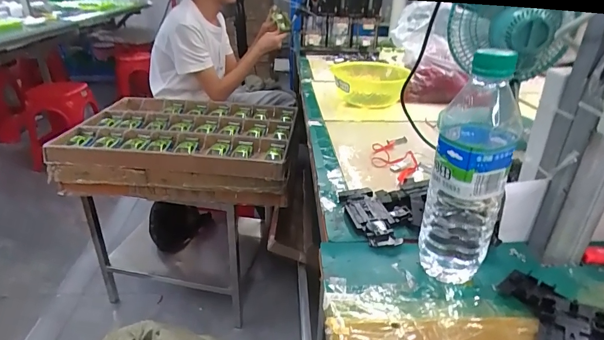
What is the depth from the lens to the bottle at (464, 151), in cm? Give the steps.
Opposite edges: (493, 47), (454, 284)
Physical span parallel to the image plane: about 22.5 cm
Apparent span = sqrt((493 - 454)^2 + (284 - 47)^2) = 240 px
Focal length: about 380 px
Distance = focal length * physical span / apparent span = 380 * 22.5 / 240 = 35.6 cm
